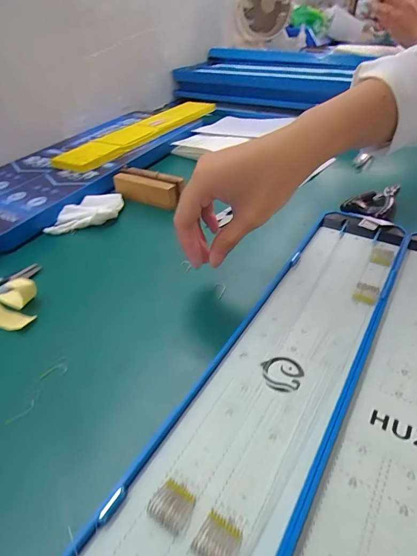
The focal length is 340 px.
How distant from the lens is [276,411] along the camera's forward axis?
8.76 inches

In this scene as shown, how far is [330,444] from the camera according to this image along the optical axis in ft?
0.668

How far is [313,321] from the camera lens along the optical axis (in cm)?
28.1

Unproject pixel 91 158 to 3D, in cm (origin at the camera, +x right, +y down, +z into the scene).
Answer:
(-17.0, -17.4, 49.8)

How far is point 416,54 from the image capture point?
26.2cm

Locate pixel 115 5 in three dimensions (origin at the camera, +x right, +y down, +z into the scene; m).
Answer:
(-0.171, -0.503, 0.633)

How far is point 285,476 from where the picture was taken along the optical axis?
19.3cm

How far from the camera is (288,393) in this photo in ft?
0.761

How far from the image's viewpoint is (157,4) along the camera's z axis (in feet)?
2.355

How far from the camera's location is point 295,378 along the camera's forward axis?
0.240 metres

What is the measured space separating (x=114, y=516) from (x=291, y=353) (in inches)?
5.99

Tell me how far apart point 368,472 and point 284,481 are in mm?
47

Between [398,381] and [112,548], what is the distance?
19.8 cm

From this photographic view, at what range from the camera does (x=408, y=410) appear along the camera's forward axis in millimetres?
218

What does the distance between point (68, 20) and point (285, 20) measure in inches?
26.87

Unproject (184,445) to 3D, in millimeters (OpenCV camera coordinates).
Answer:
(-14, 102, 209)

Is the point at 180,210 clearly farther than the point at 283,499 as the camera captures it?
Yes

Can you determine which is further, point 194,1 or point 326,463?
point 194,1

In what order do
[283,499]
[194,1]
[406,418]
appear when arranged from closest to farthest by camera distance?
1. [283,499]
2. [406,418]
3. [194,1]

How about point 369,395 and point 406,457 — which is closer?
point 406,457

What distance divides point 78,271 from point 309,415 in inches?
13.31

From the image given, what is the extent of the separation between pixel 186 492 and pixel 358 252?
0.272m

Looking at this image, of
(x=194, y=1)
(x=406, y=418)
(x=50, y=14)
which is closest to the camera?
(x=406, y=418)
